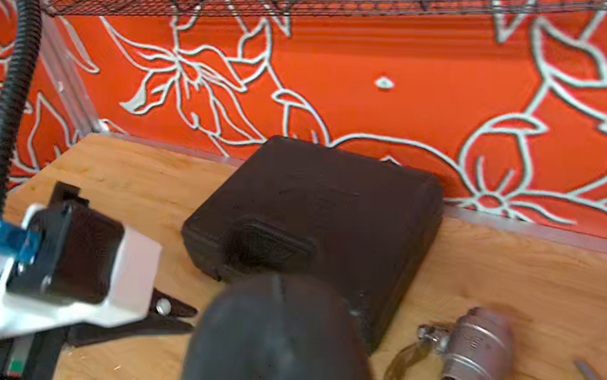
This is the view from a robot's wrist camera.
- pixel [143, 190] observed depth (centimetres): 68.1
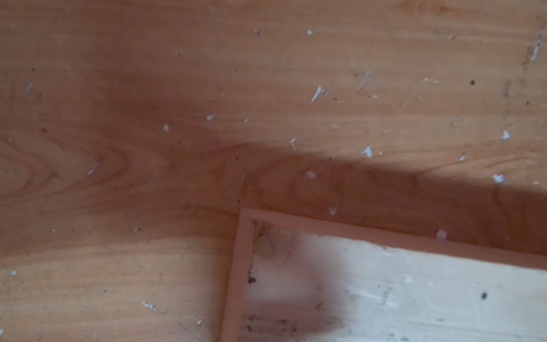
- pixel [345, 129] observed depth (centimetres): 15.8
